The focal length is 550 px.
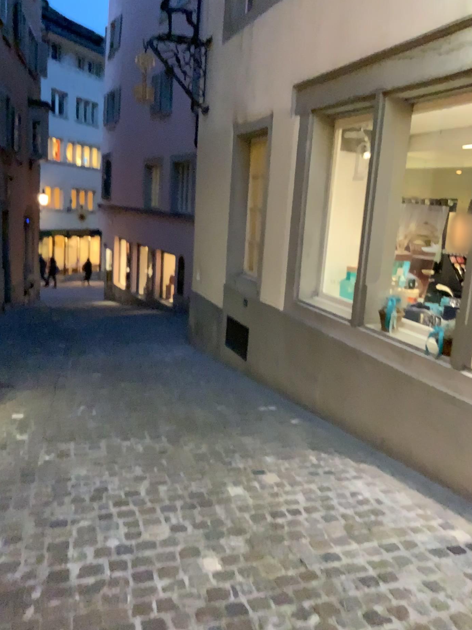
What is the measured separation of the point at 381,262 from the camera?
13.2 ft

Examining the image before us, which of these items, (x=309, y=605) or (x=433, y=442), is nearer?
(x=309, y=605)

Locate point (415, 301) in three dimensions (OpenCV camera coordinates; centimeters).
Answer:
(131, -10, 401)

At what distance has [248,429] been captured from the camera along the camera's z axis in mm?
4229

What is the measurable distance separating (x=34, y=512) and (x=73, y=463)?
67 cm

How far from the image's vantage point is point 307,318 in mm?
4857

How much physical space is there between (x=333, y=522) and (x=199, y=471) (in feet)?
3.14

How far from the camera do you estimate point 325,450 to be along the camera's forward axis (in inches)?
150

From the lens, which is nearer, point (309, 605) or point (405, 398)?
point (309, 605)

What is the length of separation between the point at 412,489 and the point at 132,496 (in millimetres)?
1585

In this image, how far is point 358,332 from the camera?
4161 millimetres

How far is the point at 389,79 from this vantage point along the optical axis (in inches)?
147

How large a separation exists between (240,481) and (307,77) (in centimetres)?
354

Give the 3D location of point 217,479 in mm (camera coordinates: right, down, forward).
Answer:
(-109, 966, 3266)

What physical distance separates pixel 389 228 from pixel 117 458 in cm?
248

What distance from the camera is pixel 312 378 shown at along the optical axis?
4.73 metres

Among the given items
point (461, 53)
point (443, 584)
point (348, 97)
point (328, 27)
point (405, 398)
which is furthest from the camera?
point (328, 27)

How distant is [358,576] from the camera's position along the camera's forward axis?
7.44 feet

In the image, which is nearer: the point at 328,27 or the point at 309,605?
the point at 309,605

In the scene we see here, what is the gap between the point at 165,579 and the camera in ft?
7.30

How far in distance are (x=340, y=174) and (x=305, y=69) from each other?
117 cm

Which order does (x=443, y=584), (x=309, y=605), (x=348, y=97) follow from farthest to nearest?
(x=348, y=97) → (x=443, y=584) → (x=309, y=605)

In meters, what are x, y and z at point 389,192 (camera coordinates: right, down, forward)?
(1.11, -0.88, 3.94)
